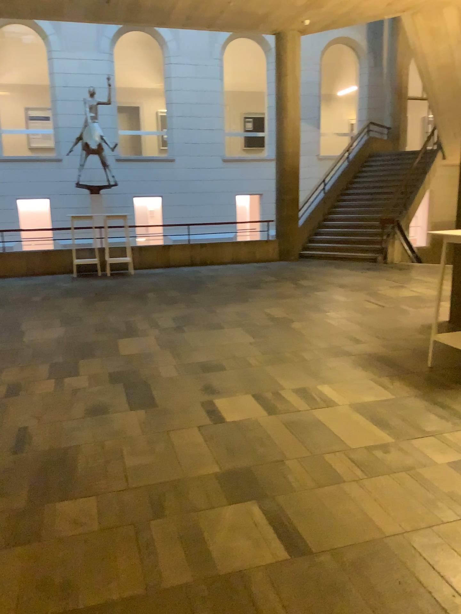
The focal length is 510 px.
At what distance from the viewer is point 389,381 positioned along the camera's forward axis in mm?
4117

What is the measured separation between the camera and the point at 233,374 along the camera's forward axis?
4402 mm

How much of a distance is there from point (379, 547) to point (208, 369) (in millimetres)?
2505

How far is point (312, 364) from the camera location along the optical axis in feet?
15.0

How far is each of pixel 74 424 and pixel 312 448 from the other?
62.8 inches

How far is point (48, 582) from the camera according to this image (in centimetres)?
204

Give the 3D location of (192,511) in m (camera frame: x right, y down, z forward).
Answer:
(-0.18, 1.03, 2.49)

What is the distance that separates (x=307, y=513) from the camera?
2451mm

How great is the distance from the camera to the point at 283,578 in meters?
2.05

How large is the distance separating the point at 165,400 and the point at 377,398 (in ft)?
5.19

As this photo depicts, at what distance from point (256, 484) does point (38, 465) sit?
1268 mm

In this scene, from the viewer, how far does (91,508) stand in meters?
2.52

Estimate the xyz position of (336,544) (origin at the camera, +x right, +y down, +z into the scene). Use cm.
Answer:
(47, 107, 223)

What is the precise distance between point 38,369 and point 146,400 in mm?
1262

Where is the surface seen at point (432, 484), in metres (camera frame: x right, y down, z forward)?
(1.06, 0.96, 2.66)

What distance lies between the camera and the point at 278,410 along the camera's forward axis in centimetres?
364

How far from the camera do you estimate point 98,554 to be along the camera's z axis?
220 cm
